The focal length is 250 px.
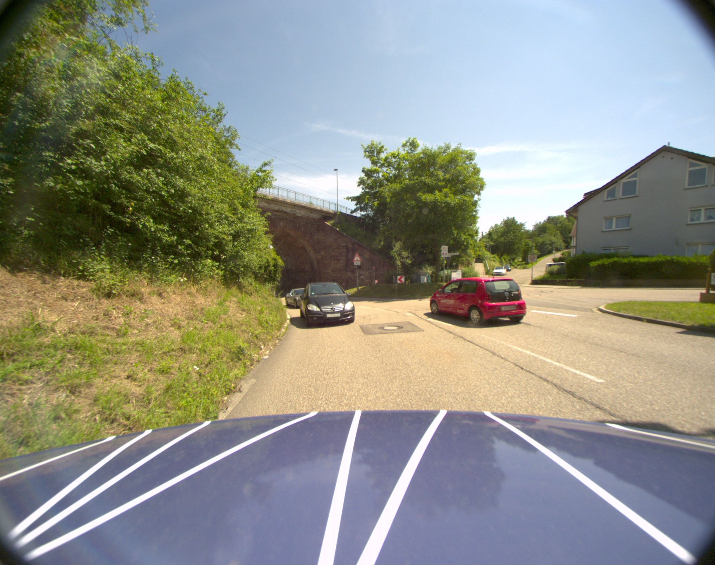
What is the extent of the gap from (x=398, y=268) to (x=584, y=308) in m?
16.4

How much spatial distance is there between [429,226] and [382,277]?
8383 millimetres

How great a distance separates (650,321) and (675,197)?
23290 millimetres

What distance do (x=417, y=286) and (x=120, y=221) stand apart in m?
17.0

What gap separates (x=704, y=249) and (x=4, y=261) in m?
35.7

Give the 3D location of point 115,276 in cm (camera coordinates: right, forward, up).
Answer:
(-435, 449, 16)

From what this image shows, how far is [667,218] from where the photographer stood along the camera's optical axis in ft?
67.7

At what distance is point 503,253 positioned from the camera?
238 ft

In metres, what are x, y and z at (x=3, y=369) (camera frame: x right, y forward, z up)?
(-3.15, 2.23, -0.74)

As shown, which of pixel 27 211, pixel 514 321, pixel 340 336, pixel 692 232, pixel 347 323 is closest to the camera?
pixel 27 211

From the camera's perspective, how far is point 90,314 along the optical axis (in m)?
3.60

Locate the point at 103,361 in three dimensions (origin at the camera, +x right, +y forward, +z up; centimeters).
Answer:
(-304, 299, -91)

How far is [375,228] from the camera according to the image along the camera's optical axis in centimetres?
3076

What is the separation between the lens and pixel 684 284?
56.5 feet

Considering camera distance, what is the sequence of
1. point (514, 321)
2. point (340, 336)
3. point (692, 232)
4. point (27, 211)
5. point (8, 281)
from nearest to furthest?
point (8, 281) → point (27, 211) → point (514, 321) → point (340, 336) → point (692, 232)

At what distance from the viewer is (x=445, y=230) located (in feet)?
71.5

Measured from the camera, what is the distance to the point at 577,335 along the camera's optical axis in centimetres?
666

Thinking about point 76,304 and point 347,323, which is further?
point 347,323

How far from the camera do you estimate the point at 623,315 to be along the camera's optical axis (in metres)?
8.14

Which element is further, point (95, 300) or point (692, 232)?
point (692, 232)

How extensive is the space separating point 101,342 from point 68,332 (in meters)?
0.32

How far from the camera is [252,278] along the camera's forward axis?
444 inches

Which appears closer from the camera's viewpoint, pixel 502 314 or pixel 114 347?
pixel 114 347
